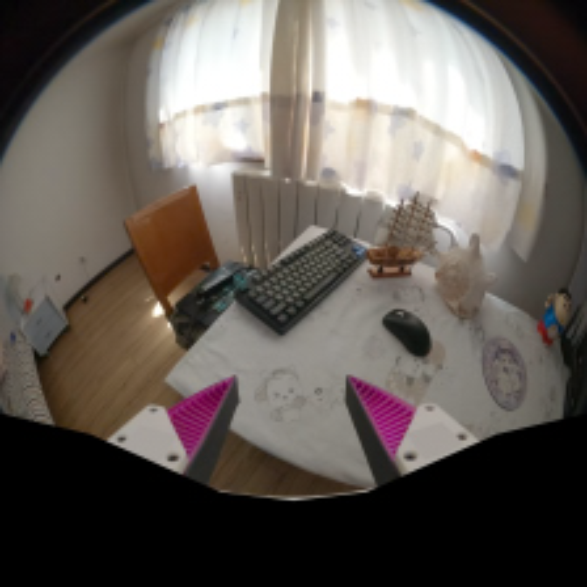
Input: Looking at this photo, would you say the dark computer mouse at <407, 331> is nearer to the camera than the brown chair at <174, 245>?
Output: Yes.
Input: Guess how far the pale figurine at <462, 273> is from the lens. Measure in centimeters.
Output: About 46.0 centimeters.
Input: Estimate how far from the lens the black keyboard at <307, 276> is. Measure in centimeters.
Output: About 49.7 centimeters.
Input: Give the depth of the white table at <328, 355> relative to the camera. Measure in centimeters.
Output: About 39.7 centimeters.
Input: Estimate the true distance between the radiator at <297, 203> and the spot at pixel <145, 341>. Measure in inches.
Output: About 49.0 inches.
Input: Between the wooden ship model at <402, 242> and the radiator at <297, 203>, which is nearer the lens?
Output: The wooden ship model.
